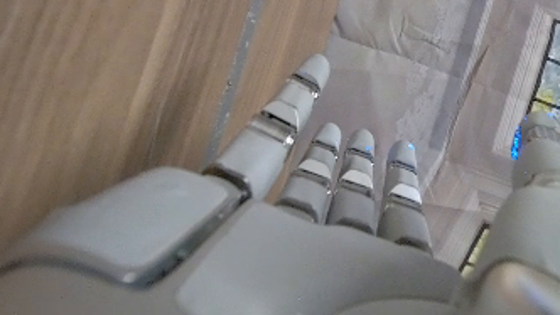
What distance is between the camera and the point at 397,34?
48.5cm

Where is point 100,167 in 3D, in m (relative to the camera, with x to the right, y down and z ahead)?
(-0.064, 0.003, 0.170)

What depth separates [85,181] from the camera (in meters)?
0.165

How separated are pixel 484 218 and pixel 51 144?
467mm

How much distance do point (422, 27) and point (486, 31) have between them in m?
0.089

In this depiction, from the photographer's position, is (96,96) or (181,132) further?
(181,132)

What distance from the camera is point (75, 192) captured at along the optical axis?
0.163 meters

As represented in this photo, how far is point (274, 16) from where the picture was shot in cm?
29.1

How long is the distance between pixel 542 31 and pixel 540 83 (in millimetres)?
68

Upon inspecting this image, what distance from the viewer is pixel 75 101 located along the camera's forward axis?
0.485 feet

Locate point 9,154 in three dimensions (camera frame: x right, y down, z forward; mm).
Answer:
(-72, -2, 132)

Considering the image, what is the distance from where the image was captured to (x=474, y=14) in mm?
456

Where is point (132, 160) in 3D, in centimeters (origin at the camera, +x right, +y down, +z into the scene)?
(-5.9, 0.1, 18.7)

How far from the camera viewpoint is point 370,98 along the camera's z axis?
48.9cm

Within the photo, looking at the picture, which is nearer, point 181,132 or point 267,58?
point 181,132

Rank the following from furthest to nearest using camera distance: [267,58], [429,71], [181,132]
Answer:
1. [429,71]
2. [267,58]
3. [181,132]

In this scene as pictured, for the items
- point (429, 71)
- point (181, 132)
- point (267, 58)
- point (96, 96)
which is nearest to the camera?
point (96, 96)

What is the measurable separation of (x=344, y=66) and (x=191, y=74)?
325 millimetres

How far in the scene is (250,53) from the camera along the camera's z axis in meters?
0.270

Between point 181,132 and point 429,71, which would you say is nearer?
point 181,132

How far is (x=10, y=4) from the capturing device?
4.61 inches

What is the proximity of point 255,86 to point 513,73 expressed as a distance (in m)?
0.361

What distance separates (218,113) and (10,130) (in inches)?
5.10
